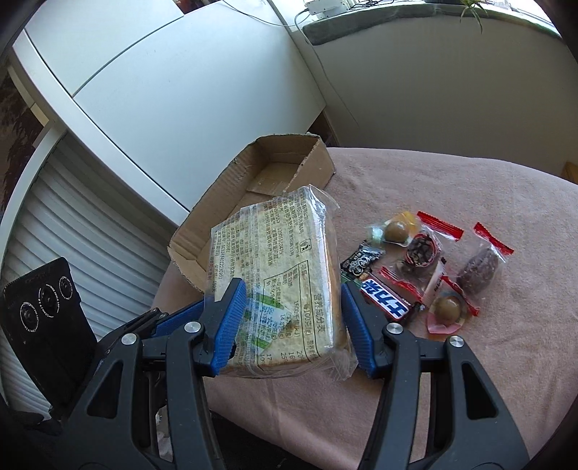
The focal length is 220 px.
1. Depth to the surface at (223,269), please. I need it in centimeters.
14
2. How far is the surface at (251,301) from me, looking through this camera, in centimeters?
11
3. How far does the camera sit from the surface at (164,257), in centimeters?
54
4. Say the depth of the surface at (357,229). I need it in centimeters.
26
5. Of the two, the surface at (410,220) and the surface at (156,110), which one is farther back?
surface at (156,110)
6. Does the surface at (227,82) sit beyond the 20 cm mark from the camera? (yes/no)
Yes.
